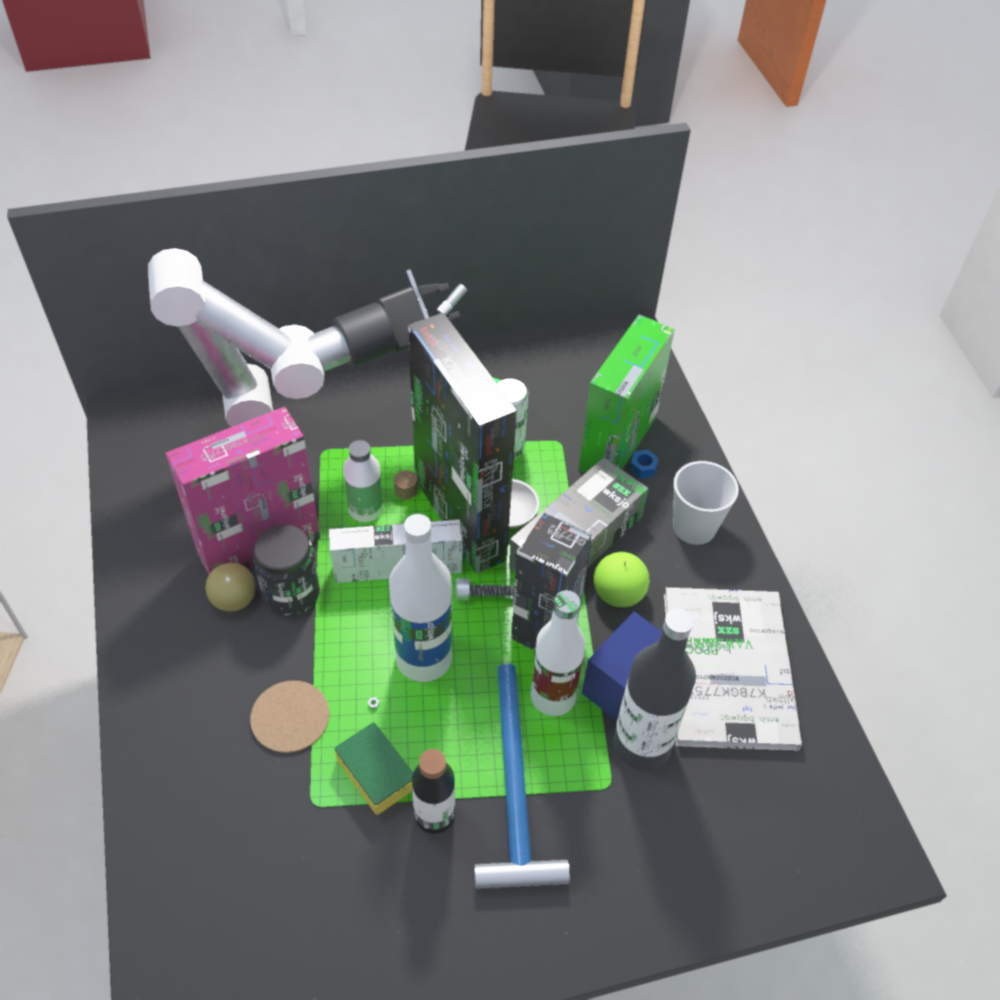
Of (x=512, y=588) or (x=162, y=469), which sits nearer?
(x=512, y=588)

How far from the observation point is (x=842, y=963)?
2061 millimetres

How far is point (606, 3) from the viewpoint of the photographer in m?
2.772

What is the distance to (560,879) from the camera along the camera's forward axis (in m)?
1.289

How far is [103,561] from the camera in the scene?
157.3 cm

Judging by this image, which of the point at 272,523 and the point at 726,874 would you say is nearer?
the point at 726,874

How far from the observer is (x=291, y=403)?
5.816 feet

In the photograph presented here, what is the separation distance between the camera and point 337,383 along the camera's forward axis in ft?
5.916

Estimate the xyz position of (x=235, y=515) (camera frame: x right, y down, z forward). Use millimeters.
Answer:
(-355, 21, 1469)

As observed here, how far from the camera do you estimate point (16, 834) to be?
7.097 feet

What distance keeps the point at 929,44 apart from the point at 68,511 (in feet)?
11.472

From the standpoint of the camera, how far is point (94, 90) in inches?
147.95

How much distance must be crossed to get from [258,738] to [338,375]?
0.657 metres

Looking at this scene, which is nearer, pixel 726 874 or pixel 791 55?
pixel 726 874

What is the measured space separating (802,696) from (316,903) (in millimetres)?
683

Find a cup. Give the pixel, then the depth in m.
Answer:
[703, 494], 1.633 m

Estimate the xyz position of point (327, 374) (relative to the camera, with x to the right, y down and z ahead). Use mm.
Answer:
(-286, -208, 1815)

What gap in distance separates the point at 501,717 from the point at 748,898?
37.0cm
